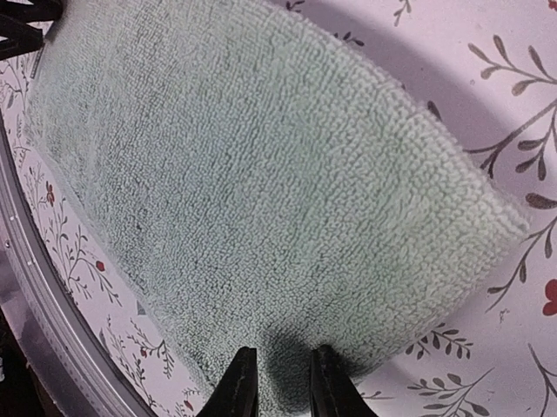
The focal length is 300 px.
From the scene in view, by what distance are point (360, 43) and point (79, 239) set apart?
19.2 cm

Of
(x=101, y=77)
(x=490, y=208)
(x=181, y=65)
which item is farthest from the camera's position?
(x=101, y=77)

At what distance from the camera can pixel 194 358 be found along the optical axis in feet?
0.399

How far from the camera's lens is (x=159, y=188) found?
107 mm

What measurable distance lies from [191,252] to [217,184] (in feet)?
0.098

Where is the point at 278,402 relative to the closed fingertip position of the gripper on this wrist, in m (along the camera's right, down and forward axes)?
(-0.002, 0.028, 0.010)

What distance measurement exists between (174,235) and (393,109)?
0.088m

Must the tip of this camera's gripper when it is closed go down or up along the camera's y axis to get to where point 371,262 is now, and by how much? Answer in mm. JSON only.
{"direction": "up", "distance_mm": 37}

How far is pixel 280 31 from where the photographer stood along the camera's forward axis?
0.229ft

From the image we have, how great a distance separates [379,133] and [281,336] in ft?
0.235

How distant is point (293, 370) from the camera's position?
0.095 meters

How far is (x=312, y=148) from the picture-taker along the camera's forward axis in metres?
0.076

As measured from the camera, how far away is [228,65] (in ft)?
0.271

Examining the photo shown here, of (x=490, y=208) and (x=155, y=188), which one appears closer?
(x=490, y=208)

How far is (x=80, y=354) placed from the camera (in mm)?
222

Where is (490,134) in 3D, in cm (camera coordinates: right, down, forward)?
(5.8, -2.0, 6.5)

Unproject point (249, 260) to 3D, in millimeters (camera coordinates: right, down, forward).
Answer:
(-10, 17, 94)

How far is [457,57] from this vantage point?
6.5 centimetres

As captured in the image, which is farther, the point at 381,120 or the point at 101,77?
the point at 101,77

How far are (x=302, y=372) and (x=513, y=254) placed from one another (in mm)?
79

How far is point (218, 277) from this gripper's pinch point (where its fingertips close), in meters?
0.037

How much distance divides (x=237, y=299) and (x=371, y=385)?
0.061 metres

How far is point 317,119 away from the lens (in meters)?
0.072

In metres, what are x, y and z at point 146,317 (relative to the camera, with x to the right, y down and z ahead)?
(-0.074, 0.062, 0.145)

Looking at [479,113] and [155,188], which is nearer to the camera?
[479,113]

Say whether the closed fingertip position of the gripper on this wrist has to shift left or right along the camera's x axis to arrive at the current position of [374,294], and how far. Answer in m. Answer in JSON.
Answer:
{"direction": "right", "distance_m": 0.025}

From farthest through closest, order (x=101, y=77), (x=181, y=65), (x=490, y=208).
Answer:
1. (x=101, y=77)
2. (x=181, y=65)
3. (x=490, y=208)
